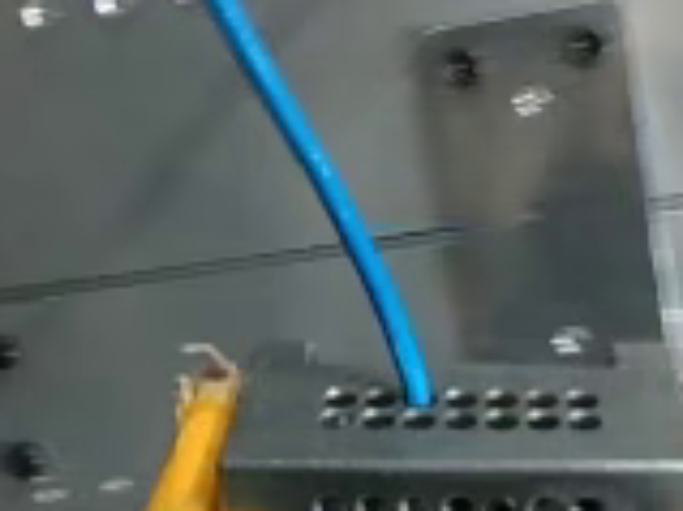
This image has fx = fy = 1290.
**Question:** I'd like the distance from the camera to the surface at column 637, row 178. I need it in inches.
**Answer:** 13.1in.

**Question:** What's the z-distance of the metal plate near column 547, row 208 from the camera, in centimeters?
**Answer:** 34.0cm from the camera.

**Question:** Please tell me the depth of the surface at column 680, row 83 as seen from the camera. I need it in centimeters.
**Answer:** I'd say 32.8cm.

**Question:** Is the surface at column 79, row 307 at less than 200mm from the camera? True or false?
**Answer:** False.

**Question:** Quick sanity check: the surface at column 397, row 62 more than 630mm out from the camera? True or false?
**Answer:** False.

